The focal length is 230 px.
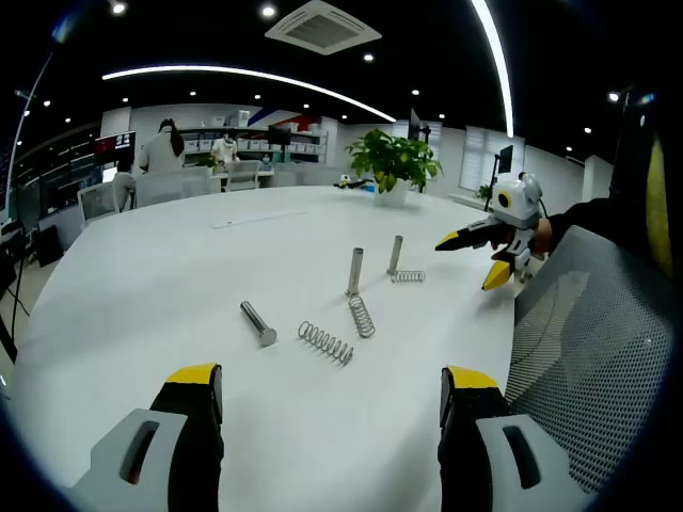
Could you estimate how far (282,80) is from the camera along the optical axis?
3111 mm

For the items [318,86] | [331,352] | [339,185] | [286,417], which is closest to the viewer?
[286,417]

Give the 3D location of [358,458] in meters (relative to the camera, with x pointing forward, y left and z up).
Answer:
(0.098, -0.013, -0.117)

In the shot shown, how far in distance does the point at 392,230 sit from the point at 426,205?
0.74m

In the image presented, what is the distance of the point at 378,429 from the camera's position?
11.8 cm

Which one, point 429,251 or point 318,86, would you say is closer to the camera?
point 429,251

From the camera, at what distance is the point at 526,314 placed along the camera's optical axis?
0.767 feet

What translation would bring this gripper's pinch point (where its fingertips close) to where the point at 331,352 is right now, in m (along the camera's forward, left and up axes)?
(0.069, 0.008, -0.017)

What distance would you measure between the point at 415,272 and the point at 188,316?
308mm

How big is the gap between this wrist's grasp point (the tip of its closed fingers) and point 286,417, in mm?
57

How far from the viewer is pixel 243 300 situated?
23.8cm

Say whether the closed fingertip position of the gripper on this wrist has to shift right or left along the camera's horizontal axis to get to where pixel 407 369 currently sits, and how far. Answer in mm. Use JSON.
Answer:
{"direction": "right", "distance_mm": 56}

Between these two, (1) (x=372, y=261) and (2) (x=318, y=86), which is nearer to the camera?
(1) (x=372, y=261)

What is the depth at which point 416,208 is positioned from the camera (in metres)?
0.98

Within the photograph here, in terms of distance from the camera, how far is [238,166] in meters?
2.65

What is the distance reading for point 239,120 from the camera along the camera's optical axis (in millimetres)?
4256

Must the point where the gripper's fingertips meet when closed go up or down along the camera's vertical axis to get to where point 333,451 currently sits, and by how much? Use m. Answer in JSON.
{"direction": "down", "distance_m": 0.055}

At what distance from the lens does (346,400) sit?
140 mm

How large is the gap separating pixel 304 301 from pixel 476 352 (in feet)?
0.64

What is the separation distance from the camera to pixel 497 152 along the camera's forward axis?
3.83 m

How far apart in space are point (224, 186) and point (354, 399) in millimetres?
3225

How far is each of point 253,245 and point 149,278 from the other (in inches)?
7.68

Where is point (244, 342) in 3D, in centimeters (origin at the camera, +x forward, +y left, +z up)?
(18.0, 8.2, -6.9)

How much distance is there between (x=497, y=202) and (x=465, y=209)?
123.5 cm

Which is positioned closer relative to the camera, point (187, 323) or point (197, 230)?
point (187, 323)

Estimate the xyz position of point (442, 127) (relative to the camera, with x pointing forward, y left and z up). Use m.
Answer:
(4.593, -2.734, 3.569)

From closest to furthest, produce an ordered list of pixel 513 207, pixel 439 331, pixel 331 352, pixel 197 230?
pixel 331 352 → pixel 439 331 → pixel 513 207 → pixel 197 230
